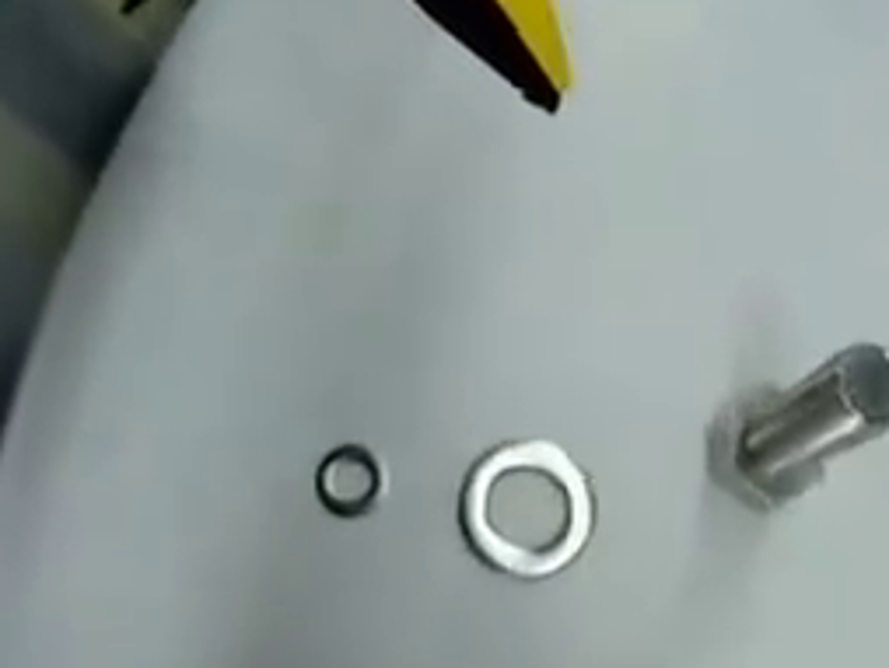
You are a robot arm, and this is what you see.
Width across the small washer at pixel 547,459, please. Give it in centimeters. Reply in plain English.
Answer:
Width-wise, the small washer at pixel 547,459 comes in at 3.4 centimeters.
